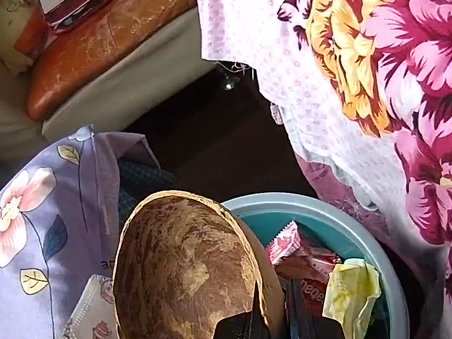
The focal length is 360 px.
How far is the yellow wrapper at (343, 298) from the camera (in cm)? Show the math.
Real size ≈ 3.7 cm
Edges: (325, 292), (372, 308)
Size in the image = √((372 − 325)² + (308 − 292)²) = 50 px
Distance = focal length × real size / size in the image = 360 × 3.7 / 50 = 26.6 cm
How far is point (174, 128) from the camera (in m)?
1.166
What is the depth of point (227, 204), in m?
0.315
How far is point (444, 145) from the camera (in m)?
0.179
